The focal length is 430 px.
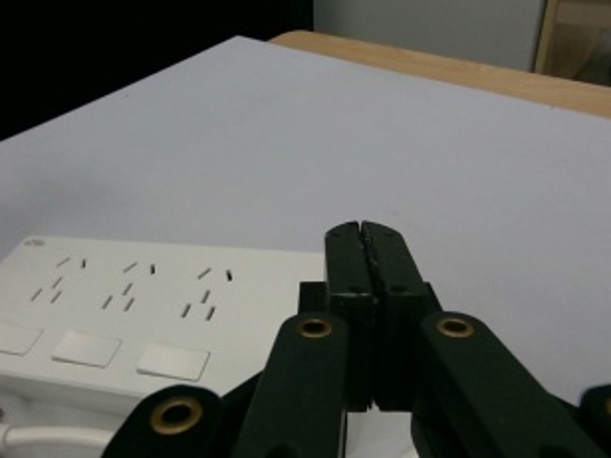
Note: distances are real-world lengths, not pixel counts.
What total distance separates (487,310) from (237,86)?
0.35 metres

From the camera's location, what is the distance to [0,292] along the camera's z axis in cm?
23.1

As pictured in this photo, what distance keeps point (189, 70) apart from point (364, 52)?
20.7 centimetres

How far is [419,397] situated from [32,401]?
0.21 m

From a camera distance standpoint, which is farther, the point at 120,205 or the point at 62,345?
the point at 120,205

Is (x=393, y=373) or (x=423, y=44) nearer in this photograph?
(x=393, y=373)

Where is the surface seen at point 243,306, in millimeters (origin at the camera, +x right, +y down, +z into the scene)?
(-28, 35, 197)

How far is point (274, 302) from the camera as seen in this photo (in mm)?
196

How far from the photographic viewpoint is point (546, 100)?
1.214 ft

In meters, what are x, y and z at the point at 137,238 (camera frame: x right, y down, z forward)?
(-0.108, 0.006, 0.283)

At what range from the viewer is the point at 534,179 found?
268 millimetres

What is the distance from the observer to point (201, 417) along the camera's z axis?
0.193 feet

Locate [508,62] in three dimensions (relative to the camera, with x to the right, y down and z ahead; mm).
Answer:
(614, -502, 1270)

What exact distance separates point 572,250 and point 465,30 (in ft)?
4.21

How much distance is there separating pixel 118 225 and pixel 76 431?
0.520 ft

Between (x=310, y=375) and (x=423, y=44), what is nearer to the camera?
(x=310, y=375)

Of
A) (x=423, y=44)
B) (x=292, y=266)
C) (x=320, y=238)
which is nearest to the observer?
(x=292, y=266)

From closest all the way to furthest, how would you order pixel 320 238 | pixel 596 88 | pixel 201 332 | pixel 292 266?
pixel 201 332
pixel 292 266
pixel 320 238
pixel 596 88

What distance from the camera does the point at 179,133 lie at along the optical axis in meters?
0.39

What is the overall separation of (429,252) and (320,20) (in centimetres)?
154.2

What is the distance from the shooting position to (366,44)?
53.8 cm

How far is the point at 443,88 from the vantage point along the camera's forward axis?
37.9cm

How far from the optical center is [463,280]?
8.58 inches
